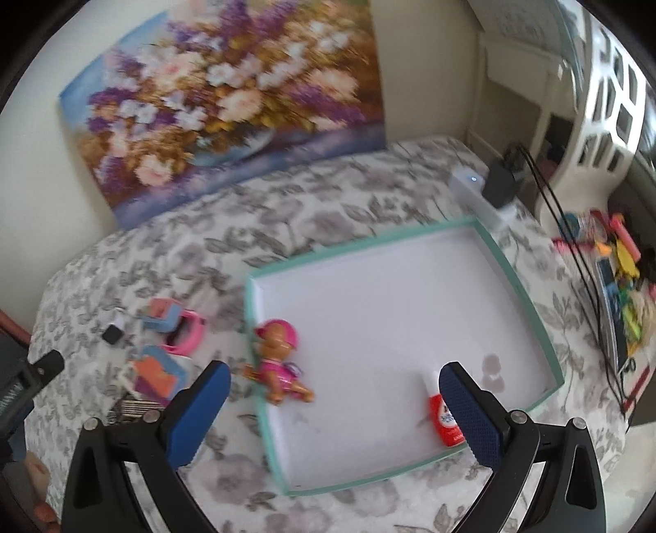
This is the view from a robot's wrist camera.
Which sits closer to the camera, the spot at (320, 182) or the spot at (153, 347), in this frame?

The spot at (153, 347).

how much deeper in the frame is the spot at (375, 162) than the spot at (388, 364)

6.9 inches.

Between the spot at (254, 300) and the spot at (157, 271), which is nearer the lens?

The spot at (254, 300).

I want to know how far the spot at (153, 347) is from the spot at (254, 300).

5.2 inches.

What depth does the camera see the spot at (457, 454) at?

7.0 inches.

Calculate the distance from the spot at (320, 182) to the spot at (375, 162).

4.4 inches.

